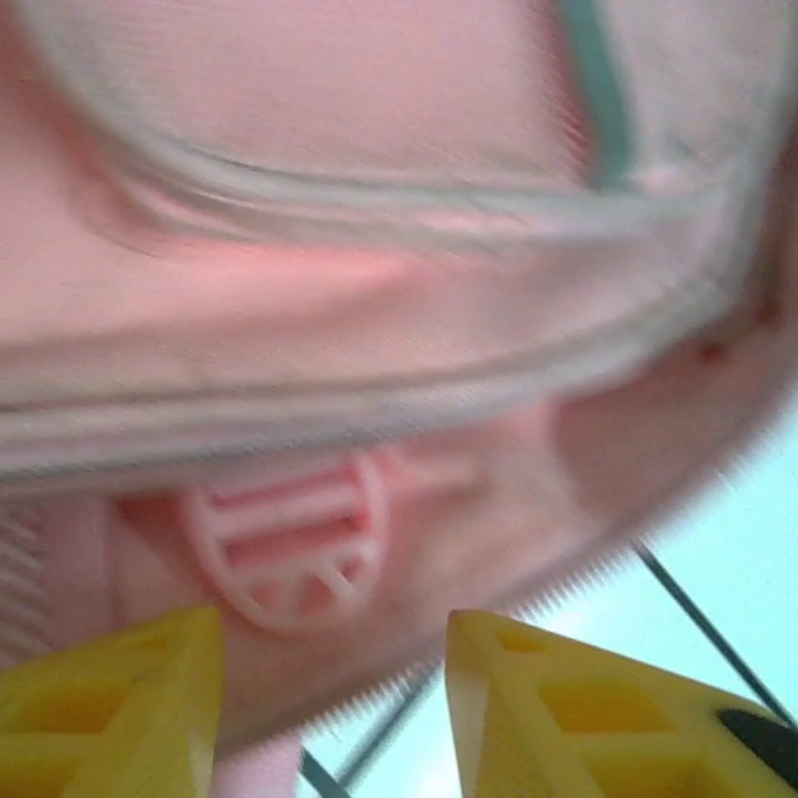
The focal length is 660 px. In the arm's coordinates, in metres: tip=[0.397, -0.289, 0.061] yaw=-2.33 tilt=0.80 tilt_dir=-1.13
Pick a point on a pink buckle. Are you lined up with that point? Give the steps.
Pink buckle: at (290, 557)
Going straight down, the gripper lands at: (309, 637)
Gap right in the image ≈ -0.005 m
Gap up in the image ≈ 0.012 m
Image right, in the arm's axes = (cos(yaw), sin(yaw)) = (cos(-2.33), sin(-2.33)) = (-0.688, -0.725)
Image up, in the arm's axes = (-sin(yaw), cos(yaw)) = (0.725, -0.688)
Move = gap right × image right + gap up × image up = -0.005 × (-0.688, -0.725) + 0.012 × (0.725, -0.688) = (0.012, -0.005) m
New position = tip + move = (0.397, -0.289) + (0.012, -0.005) = (0.409, -0.294) m
Length of the move = √(0.012² + (-0.005)²) = 0.013 m
Lined up (within 0.02 m)? 0.013 < 0.02, so yes
